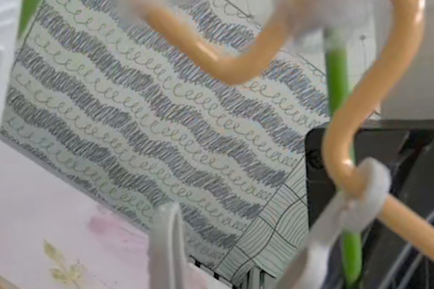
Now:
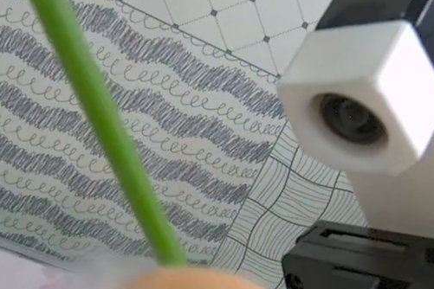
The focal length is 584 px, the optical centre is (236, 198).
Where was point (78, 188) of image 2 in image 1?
[137, 144]
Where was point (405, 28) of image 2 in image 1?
moved
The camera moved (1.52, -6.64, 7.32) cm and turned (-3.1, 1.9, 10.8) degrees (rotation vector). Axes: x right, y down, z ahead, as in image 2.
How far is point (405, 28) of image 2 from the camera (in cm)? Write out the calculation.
In image 1: it moved, so can't triangulate
Estimated depth ≈ 13.7 cm
